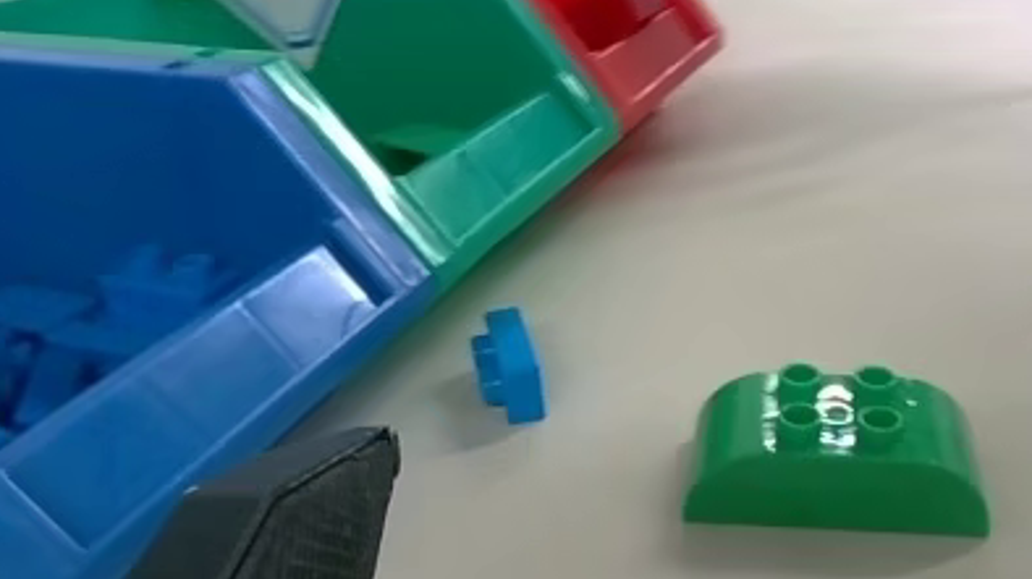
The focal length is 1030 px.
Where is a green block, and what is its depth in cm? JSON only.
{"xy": [865, 451], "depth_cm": 20.8}
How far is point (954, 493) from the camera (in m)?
0.206
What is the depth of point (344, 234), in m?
0.238
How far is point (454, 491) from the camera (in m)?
0.233
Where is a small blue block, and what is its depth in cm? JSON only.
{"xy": [504, 354], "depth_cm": 25.3}
